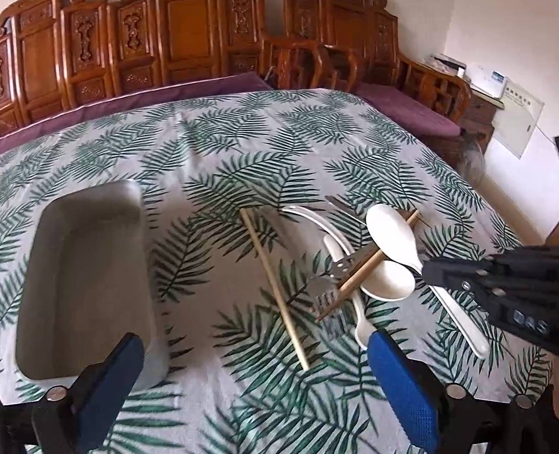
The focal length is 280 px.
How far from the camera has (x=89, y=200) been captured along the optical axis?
0.26 meters

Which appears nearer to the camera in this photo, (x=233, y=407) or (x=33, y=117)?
(x=233, y=407)

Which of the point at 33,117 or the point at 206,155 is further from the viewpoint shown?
the point at 33,117

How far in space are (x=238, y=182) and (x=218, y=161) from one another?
2.55 inches

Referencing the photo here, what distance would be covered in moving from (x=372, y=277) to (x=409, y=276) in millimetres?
39

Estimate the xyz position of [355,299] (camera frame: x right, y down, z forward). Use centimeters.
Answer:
(7.1, 6.5, 24.6)

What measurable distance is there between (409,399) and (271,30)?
4.748 feet

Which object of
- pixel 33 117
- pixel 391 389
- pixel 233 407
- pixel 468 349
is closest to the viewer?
pixel 391 389

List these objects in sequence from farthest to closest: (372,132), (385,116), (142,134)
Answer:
(385,116) > (372,132) > (142,134)

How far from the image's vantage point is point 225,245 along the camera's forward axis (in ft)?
0.94

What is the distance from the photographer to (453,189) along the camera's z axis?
436 millimetres

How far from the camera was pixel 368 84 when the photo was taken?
49.29 inches

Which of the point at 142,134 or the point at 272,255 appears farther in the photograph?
the point at 142,134

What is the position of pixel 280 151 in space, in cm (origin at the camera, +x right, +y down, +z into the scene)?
(0.3, -12.0, 43.7)

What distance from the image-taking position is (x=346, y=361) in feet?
0.69

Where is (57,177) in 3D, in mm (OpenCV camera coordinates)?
(-363, -94, 355)

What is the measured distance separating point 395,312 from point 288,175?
0.756 ft

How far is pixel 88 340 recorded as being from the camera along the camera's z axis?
189mm

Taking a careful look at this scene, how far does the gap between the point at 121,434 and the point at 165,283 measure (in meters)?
0.14

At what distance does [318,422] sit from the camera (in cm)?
17.1

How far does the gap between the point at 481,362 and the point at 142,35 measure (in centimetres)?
142.7

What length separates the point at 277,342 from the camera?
0.22 meters

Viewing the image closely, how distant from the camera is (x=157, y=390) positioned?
6.80 inches
